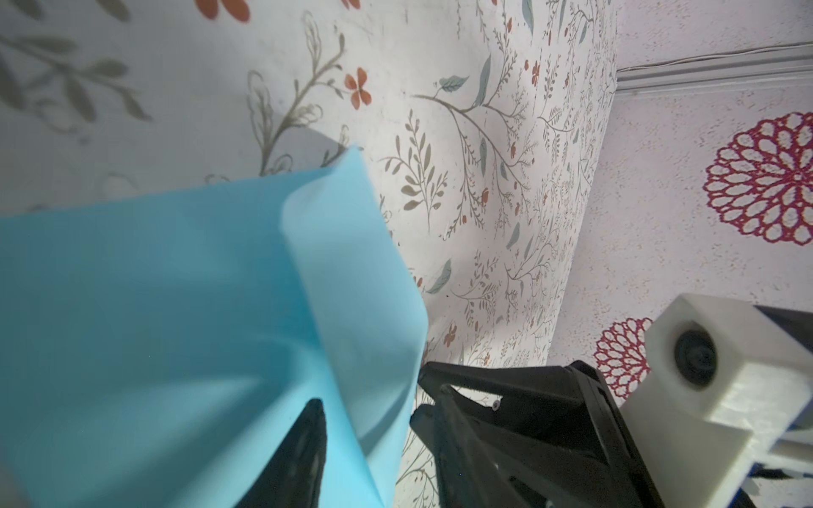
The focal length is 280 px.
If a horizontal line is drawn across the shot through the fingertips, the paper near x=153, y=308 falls above it.
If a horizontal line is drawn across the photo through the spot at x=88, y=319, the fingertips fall below it.
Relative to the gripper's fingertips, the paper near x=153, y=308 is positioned 53 mm left, 47 mm up and 7 mm back.
